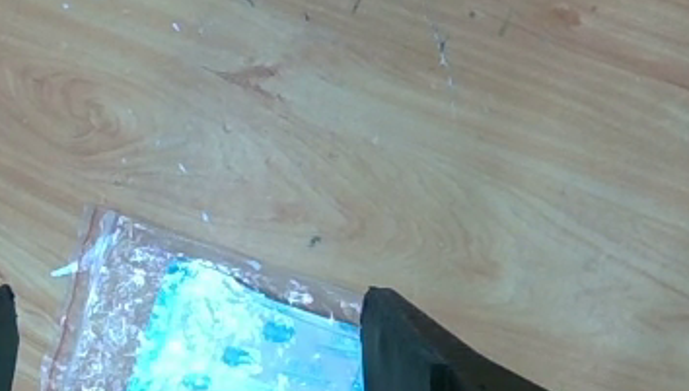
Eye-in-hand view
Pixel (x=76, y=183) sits 32.9 centimetres from the camera.
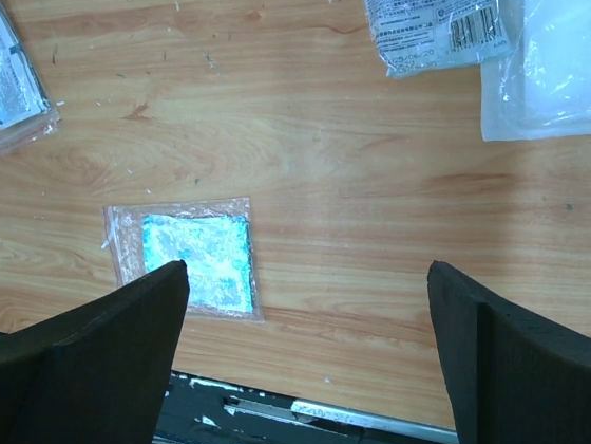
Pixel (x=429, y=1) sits 22.2 centimetres from the camera.
